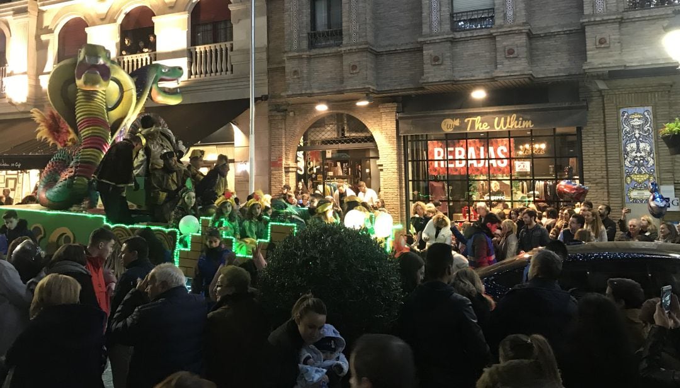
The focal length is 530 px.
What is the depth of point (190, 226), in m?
8.56
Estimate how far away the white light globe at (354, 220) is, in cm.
794.1
